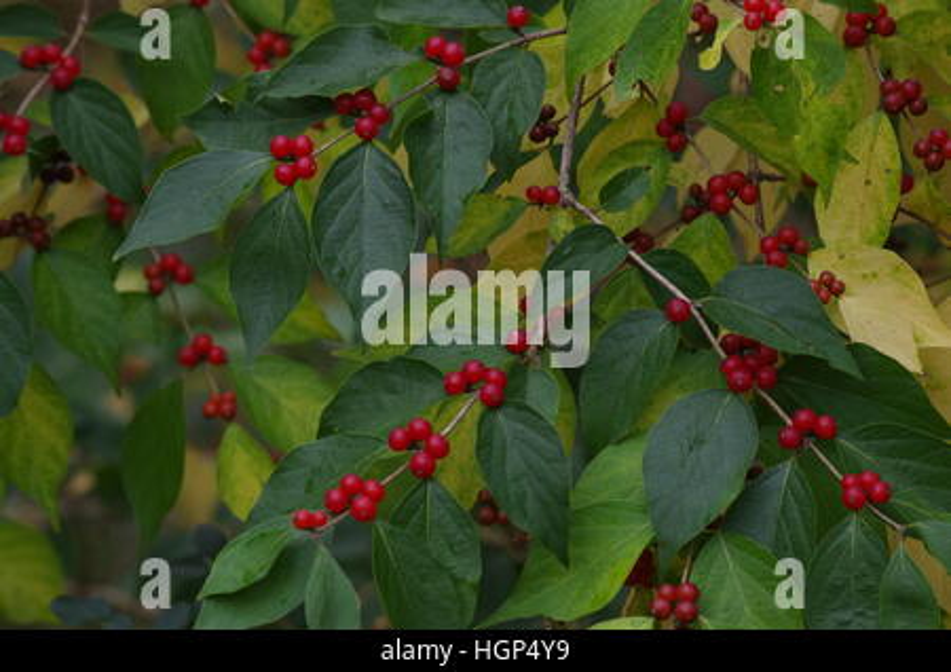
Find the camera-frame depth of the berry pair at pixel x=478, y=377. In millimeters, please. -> The berry pair at pixel x=478, y=377 sits about 620 mm away.
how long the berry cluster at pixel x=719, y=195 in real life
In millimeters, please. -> Roughly 26 mm at its longest.
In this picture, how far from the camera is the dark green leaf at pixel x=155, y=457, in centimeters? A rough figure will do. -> 77 cm, roughly.
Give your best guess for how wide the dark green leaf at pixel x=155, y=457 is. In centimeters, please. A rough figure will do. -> Around 2 cm, I'd say.
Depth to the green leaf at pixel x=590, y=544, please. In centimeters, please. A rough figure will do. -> About 61 cm.
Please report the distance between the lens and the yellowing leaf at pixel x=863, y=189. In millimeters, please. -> Close to 683 mm.
